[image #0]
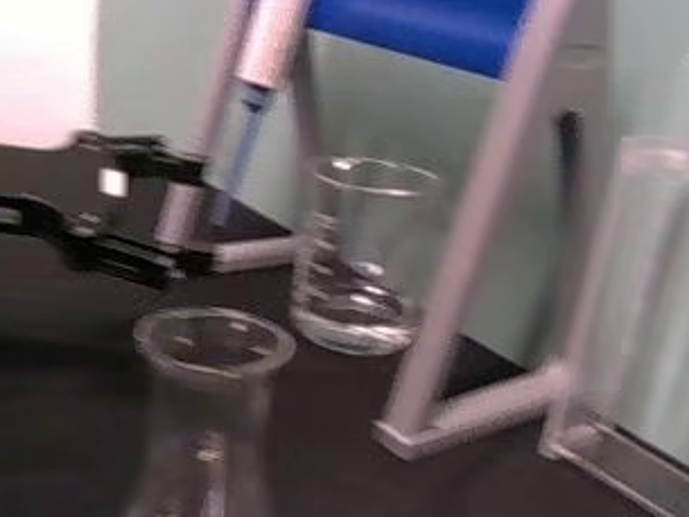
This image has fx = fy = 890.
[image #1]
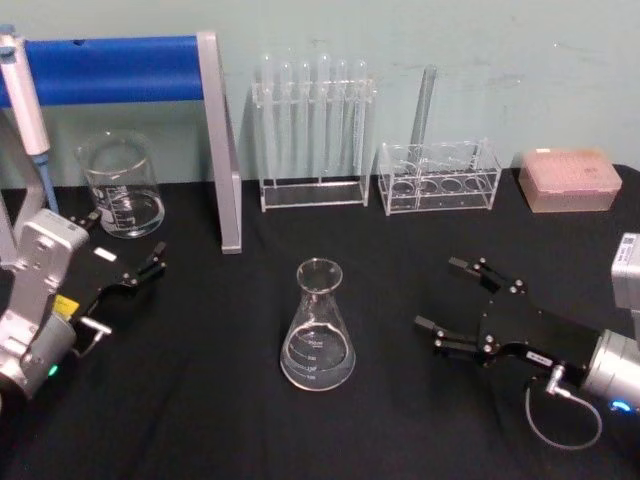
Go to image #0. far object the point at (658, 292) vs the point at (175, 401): the point at (658, 292)
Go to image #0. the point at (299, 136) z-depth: 73.2 centimeters
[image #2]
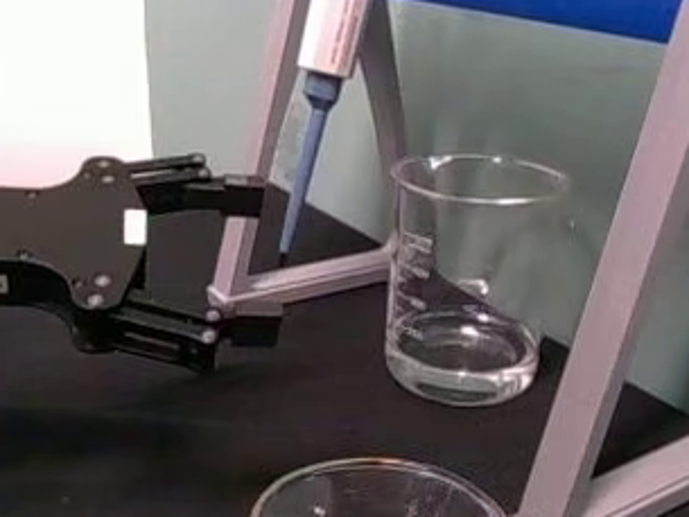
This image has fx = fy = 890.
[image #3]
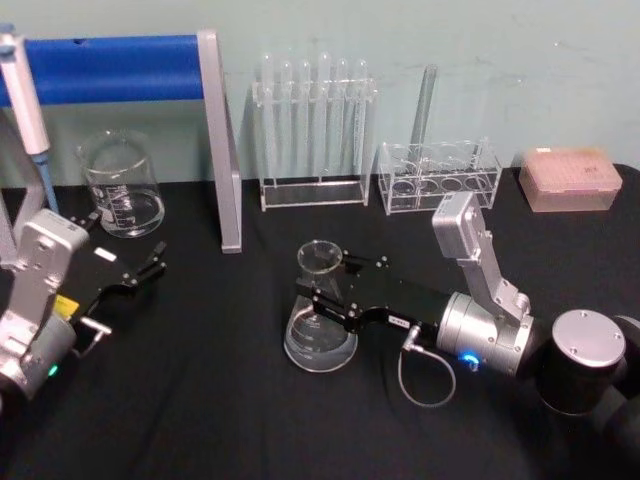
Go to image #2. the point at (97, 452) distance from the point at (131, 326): 12.7 centimeters
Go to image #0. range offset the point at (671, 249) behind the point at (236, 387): 25.5 centimeters
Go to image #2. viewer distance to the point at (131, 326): 31.8 centimeters
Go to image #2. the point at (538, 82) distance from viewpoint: 54.2 centimeters
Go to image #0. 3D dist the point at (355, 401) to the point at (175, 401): 29.5 centimeters
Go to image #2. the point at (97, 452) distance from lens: 41.6 centimeters
